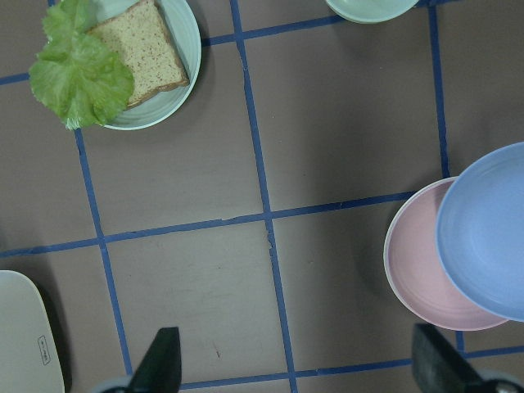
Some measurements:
- Measured only along the gripper's pointing direction, how far away from the fingertips is the blue plate at pixel [479, 235]? A rough figure will do. Reply in plain English.
- About 34 centimetres along the axis.
- sideways offset the pink plate at pixel [419, 282] vs gripper
A rough figure will do. Reply in plain English.
- Maybe 20 centimetres right.
- Ignoring left-right and up-down, how far ahead of the fingers along the gripper's axis is the pink plate at pixel [419, 282]? A rough figure will do. Reply in plain English.
- 35 centimetres ahead.
- Must the end effector translate rightward to align with the blue plate at pixel [479, 235]? True or false?
- True.
